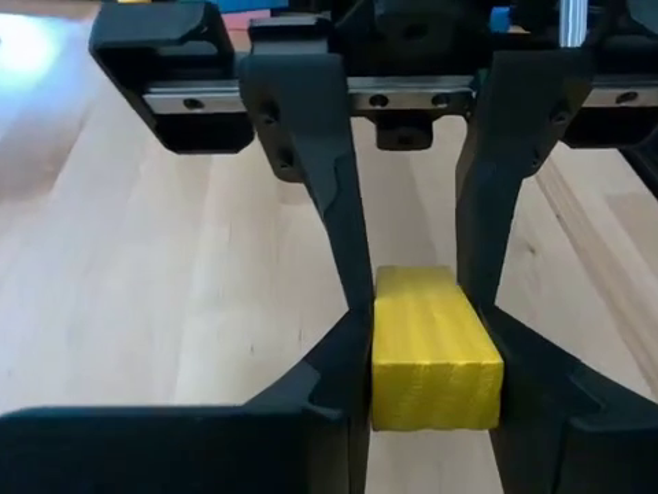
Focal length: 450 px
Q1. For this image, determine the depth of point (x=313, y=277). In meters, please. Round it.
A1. 0.24

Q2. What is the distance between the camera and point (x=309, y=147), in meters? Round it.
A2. 0.12

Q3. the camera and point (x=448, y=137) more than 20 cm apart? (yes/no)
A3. Yes

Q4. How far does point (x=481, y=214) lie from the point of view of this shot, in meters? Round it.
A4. 0.11

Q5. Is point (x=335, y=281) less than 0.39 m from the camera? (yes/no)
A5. Yes

